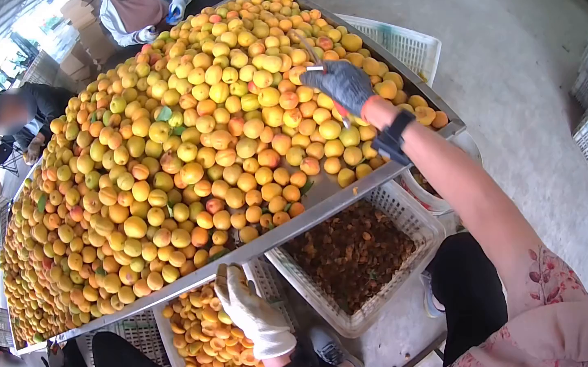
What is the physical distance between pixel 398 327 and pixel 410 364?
0.15 meters

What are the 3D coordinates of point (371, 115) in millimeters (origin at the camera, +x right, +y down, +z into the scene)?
(107, -93, 323)

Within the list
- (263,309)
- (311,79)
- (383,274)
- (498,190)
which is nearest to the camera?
(498,190)

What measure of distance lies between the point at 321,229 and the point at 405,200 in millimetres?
324

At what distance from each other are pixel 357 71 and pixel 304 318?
747mm

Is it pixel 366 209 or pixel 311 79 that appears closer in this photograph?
pixel 311 79

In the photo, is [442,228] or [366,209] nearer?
[442,228]

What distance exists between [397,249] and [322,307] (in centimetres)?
33.3

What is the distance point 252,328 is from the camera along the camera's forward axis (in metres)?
0.28

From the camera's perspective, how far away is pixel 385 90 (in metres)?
0.47

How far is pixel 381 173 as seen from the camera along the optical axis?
423mm

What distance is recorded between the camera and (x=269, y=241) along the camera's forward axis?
42.8cm

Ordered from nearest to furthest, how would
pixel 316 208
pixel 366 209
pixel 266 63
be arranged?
1. pixel 316 208
2. pixel 266 63
3. pixel 366 209

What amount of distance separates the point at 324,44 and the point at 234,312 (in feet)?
1.98

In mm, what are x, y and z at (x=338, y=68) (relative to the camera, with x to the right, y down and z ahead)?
(66, -169, 338)

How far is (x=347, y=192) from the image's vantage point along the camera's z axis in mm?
428

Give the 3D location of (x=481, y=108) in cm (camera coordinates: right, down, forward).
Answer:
(83.5, -33.7, 84.5)

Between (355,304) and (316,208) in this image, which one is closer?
(316,208)

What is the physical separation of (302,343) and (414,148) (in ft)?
1.10

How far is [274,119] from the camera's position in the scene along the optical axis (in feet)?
1.68

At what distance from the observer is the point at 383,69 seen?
517mm

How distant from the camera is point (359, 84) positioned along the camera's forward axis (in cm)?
32.6

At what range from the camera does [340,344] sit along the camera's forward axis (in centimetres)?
64.9
